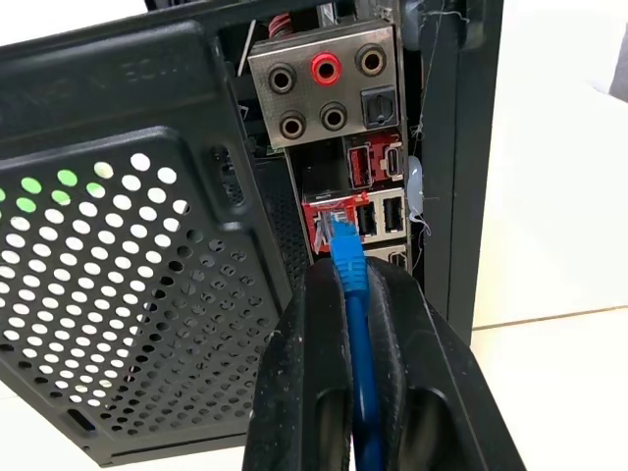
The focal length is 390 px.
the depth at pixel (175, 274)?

It's roughly 0.130m from the lens.

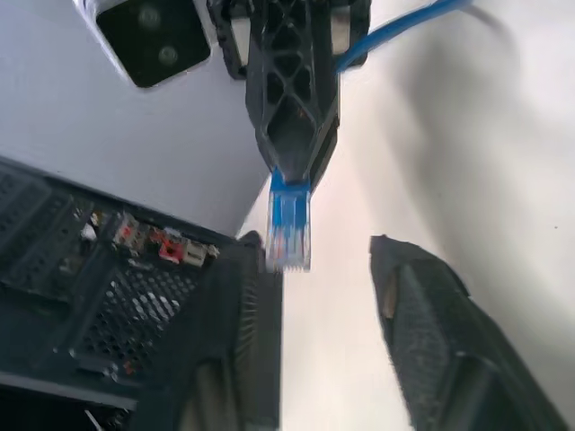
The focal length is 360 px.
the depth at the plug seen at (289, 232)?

It's roughly 0.089m from the lens.

